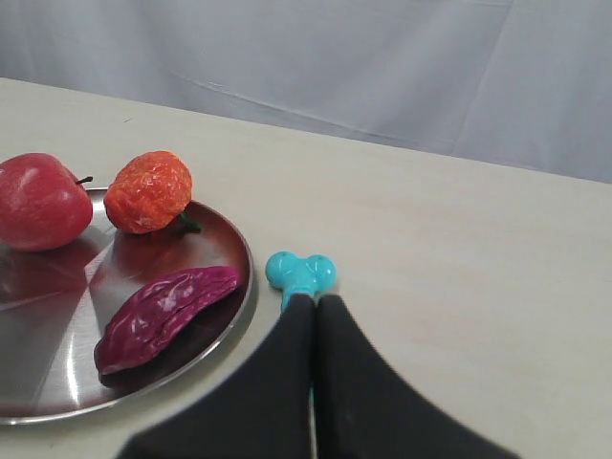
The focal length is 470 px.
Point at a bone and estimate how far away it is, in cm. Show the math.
Pixel: (301, 273)
Endpoints: (271, 284), (334, 265)
Apparent size = √((334 − 271)² + (284 − 265)²) = 66 px
True size ≈ 5.5 cm
Depth = focal length × true size / apparent size = 470 × 5.5 / 66 = 39.2 cm
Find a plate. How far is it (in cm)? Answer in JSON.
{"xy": [48, 326], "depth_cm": 33.9}
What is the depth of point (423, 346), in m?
0.360
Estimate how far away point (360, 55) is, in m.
0.918
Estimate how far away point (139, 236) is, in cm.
43.7
